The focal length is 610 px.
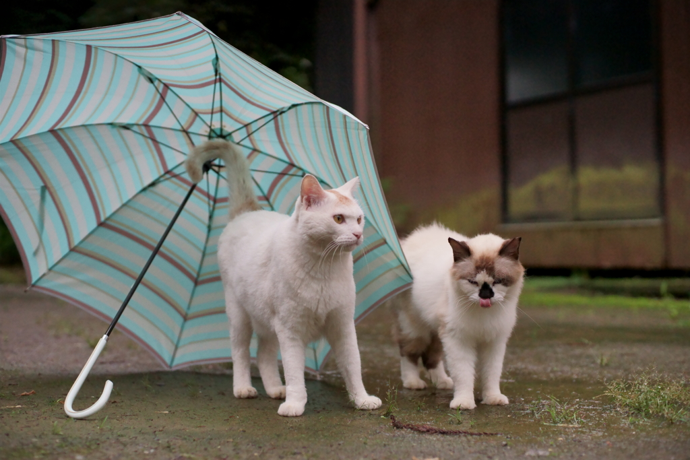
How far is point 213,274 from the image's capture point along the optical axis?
4.02 meters

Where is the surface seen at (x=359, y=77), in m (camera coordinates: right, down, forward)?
(0.24, -2.50, 9.98)

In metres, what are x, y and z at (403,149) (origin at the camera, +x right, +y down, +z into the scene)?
(0.94, -1.30, 9.79)

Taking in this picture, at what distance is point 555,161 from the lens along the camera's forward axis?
826 cm

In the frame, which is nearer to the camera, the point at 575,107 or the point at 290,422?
the point at 290,422

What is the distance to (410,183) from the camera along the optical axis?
9.65 metres

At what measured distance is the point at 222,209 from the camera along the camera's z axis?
402cm

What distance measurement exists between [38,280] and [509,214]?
21.5 feet

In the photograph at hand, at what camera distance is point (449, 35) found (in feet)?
29.8

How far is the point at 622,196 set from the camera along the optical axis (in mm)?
7508

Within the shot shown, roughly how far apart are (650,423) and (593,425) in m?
0.23

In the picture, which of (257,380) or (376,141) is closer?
(257,380)

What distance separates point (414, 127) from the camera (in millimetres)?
9617

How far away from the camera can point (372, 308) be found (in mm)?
3508

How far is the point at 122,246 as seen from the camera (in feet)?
12.6

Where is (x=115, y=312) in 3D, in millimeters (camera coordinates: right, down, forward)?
(-1434, 518, 3793)

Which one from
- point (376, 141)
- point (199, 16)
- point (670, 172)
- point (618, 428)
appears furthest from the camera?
point (376, 141)

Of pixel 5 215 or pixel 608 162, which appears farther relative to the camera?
pixel 608 162

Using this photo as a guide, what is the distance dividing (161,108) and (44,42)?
70 cm

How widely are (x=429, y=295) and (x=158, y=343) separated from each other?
175 centimetres

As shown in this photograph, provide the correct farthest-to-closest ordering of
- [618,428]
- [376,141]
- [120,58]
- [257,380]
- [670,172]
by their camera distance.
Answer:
1. [376,141]
2. [670,172]
3. [257,380]
4. [120,58]
5. [618,428]

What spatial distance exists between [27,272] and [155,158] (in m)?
1.00

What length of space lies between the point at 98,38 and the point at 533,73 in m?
6.77
